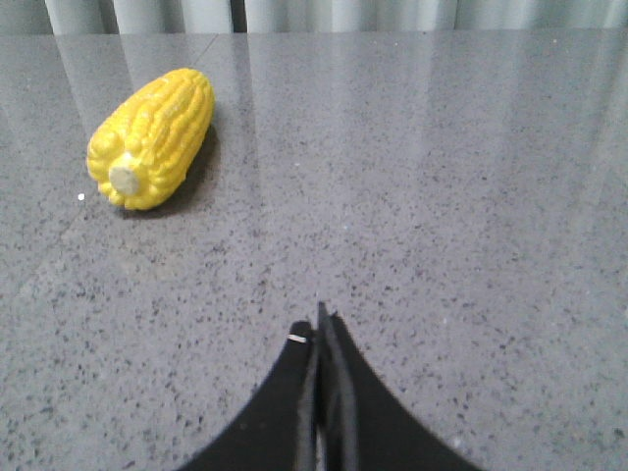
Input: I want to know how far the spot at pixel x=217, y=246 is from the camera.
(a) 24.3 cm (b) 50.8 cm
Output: a
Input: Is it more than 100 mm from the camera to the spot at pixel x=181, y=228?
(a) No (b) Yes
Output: b
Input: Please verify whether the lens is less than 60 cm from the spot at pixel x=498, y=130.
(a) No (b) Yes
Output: b
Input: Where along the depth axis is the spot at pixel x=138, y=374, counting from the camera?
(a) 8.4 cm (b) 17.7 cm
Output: b
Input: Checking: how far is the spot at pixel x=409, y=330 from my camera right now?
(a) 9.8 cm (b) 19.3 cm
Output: b
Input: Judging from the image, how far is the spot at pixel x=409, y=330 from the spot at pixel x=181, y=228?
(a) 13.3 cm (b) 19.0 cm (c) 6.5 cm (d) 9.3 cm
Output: a
